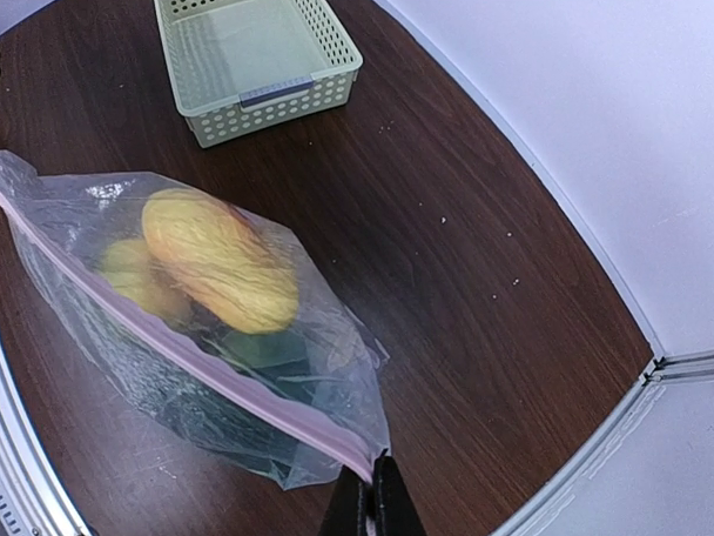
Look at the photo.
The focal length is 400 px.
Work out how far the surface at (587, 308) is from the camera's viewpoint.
Roughly 44.8 centimetres.
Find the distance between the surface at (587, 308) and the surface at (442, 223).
Best guess: 22.1 centimetres.
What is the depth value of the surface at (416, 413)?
39.1 centimetres from the camera.
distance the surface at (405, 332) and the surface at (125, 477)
34.4 centimetres
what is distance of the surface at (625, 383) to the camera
Its depth is about 42.7 centimetres.
